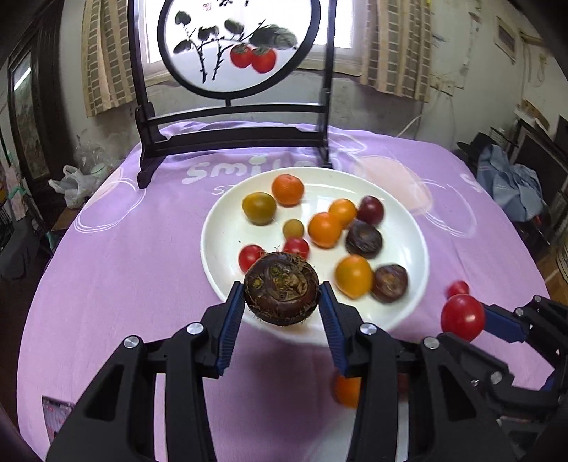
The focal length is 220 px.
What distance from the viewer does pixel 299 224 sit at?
24.2cm

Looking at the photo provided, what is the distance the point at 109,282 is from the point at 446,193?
22.07 inches

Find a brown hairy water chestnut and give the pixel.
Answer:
(281,293)

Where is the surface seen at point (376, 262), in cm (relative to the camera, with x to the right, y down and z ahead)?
(11.1, 3.2, 23.3)

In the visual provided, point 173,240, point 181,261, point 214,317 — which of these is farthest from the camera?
point 173,240

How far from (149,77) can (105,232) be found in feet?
3.014

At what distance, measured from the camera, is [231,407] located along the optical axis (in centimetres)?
13.6

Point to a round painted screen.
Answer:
(234, 46)

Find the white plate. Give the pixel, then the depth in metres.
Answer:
(220, 227), 0.247 metres

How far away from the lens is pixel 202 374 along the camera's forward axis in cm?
6.5

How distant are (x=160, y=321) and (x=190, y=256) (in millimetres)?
85

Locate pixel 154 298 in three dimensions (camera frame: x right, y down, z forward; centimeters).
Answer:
(-13.5, 6.9, 19.9)

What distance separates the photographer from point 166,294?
204mm

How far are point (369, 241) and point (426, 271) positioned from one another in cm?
7.2

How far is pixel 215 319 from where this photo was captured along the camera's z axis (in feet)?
0.282

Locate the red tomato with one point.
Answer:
(463, 317)

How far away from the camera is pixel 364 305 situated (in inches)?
7.68

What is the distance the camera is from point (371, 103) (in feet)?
2.756

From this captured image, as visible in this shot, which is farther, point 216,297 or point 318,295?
point 216,297

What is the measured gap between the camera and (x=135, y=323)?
0.578 ft

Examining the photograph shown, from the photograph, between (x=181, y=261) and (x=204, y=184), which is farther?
(x=204, y=184)
